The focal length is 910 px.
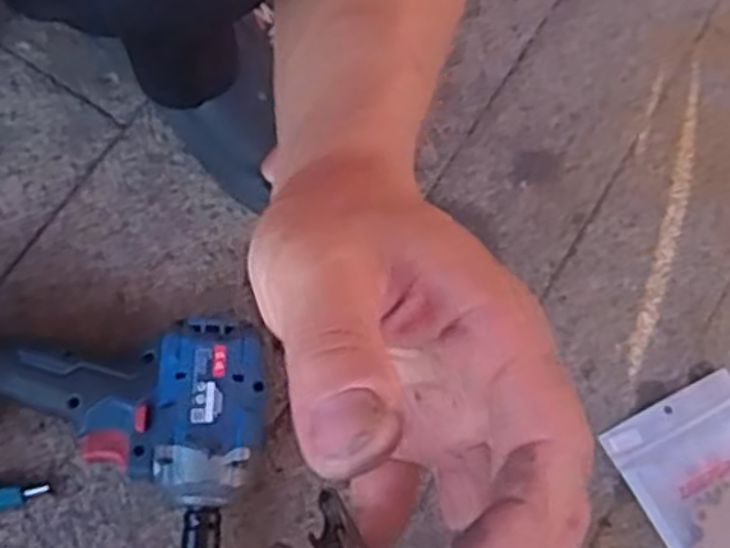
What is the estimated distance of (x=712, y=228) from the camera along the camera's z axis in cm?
61.7

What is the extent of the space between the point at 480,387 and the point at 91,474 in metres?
0.38

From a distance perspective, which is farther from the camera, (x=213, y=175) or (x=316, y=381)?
(x=213, y=175)

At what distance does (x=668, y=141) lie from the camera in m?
0.64

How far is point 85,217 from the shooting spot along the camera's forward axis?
1.966 ft

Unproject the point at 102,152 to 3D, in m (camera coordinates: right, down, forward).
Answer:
(-0.179, -0.083, 0.614)

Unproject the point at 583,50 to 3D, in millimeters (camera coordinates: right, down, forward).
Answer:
(156, -160, 659)

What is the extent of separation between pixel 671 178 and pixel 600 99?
0.07 meters

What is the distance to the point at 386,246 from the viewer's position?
0.23 m

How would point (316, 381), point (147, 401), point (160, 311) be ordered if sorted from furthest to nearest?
point (160, 311), point (147, 401), point (316, 381)

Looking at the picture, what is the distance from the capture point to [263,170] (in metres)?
0.59

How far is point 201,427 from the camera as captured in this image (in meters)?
0.50

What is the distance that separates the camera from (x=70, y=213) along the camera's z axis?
23.57 inches

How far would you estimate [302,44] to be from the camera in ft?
1.02

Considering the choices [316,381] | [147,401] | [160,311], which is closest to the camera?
[316,381]

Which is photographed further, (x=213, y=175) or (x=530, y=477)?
(x=213, y=175)

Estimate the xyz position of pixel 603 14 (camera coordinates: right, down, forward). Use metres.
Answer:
(0.173, -0.189, 0.668)

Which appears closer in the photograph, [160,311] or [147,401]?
[147,401]

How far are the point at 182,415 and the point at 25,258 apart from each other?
0.17 meters

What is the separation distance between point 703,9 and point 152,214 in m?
0.42

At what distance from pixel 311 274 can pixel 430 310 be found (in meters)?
0.03

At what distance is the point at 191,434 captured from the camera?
503 mm

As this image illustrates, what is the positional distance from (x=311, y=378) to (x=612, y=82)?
514mm
